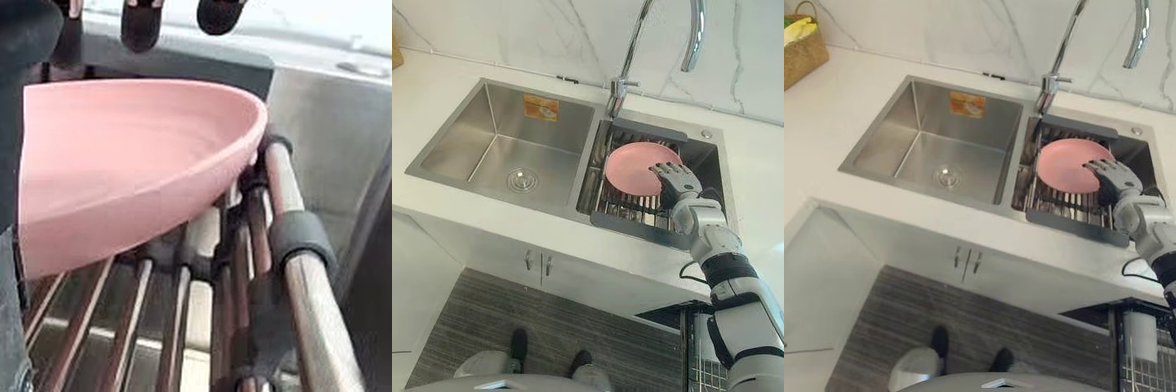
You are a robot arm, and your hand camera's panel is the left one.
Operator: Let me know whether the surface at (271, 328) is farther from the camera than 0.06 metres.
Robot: yes
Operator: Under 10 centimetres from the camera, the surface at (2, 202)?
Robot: yes
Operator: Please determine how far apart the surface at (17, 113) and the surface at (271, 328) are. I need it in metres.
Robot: about 0.071 metres
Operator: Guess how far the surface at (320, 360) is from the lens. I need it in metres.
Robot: about 0.071 metres
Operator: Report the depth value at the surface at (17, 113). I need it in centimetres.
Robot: about 5.4 centimetres
